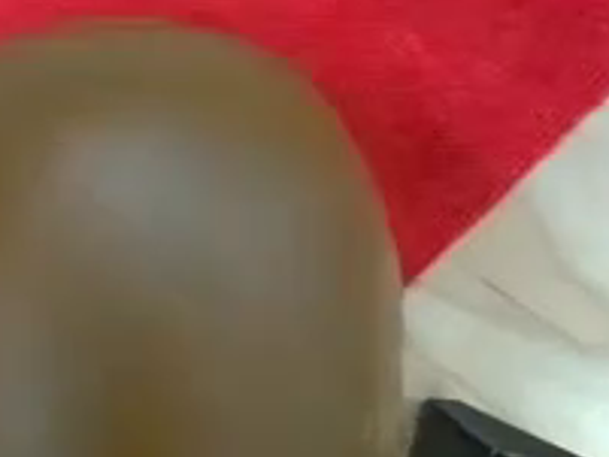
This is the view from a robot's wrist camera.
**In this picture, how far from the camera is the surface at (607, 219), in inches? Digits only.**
4.4

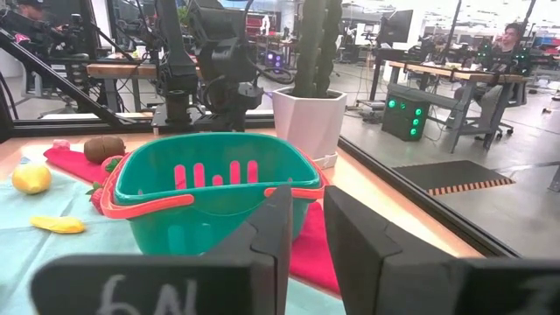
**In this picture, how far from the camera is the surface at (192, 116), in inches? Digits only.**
28.6

